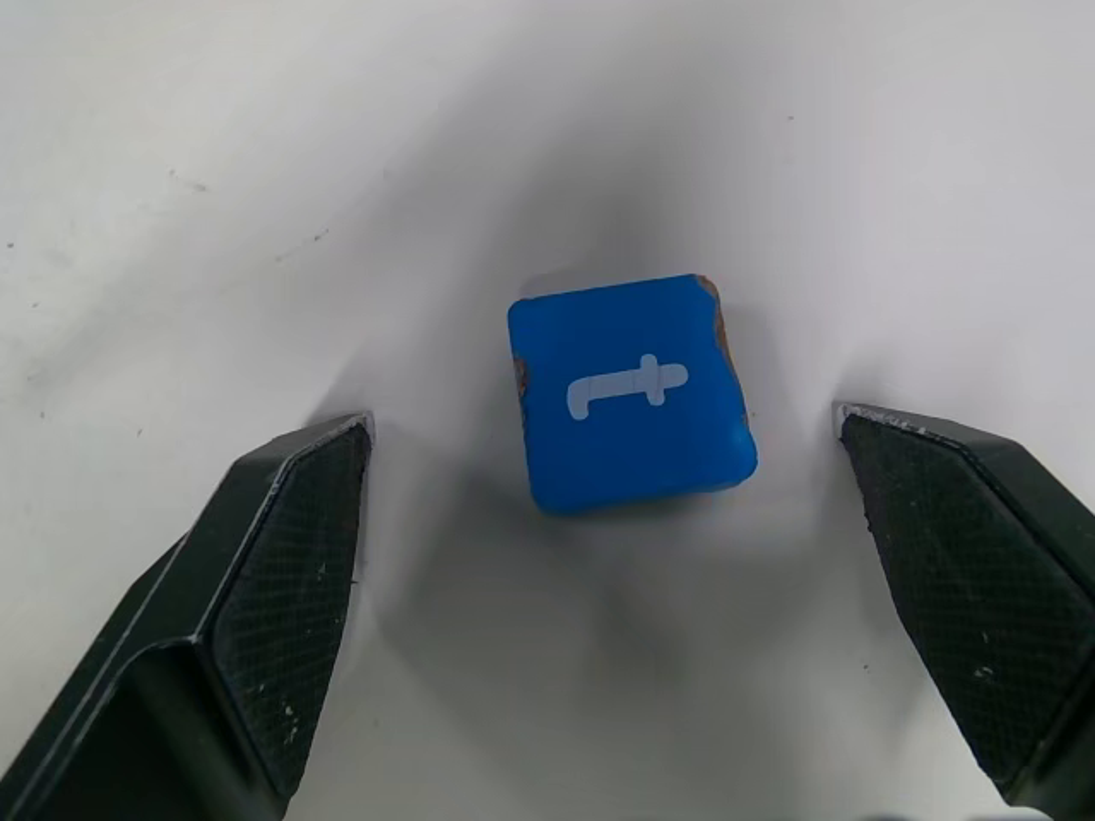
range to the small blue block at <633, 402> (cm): 9.3
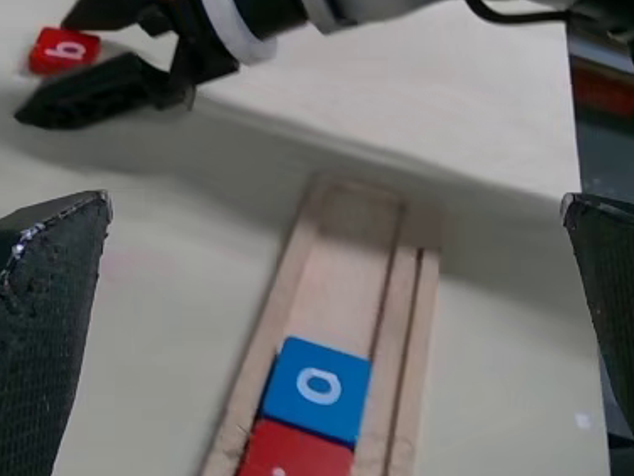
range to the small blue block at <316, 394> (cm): 21.5
